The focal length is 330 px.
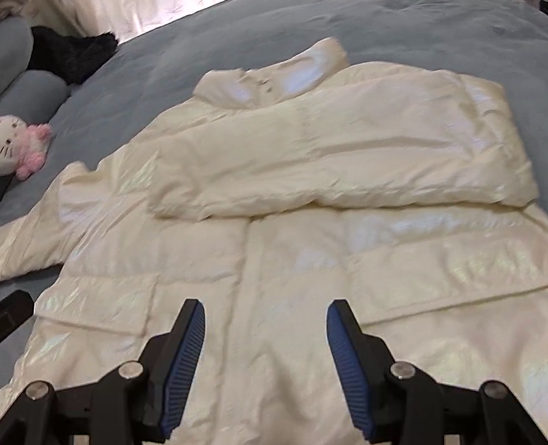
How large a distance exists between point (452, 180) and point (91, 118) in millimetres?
794

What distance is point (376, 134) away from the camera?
10.97 inches

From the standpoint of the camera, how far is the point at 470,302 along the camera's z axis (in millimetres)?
186

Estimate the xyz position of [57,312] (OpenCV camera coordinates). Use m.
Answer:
(-0.233, 0.098, 0.290)

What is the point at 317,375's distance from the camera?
0.631 ft

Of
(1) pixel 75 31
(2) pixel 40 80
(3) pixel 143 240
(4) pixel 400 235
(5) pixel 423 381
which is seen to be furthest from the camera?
(1) pixel 75 31

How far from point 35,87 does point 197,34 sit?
0.571 meters

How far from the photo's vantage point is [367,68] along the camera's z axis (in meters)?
0.388

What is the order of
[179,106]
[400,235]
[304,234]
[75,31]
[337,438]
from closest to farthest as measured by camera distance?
[337,438]
[400,235]
[304,234]
[179,106]
[75,31]

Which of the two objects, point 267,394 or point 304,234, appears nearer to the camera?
point 267,394

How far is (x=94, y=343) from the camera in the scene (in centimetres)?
25.6

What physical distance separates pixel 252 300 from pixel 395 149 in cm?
17.1

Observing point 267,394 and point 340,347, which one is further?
point 267,394

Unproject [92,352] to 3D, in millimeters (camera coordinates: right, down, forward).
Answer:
(-163, 118, 249)

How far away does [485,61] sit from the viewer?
38.6 cm

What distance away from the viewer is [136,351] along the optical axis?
0.788ft

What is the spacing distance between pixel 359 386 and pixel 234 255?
0.682 ft

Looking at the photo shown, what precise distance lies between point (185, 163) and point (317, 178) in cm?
15.2

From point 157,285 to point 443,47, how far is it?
536mm

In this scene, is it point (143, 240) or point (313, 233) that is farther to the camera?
point (143, 240)

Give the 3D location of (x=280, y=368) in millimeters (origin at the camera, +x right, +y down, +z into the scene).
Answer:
(5, 96, 202)

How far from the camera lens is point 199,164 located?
34.4cm

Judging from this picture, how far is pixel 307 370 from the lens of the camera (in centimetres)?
19.6
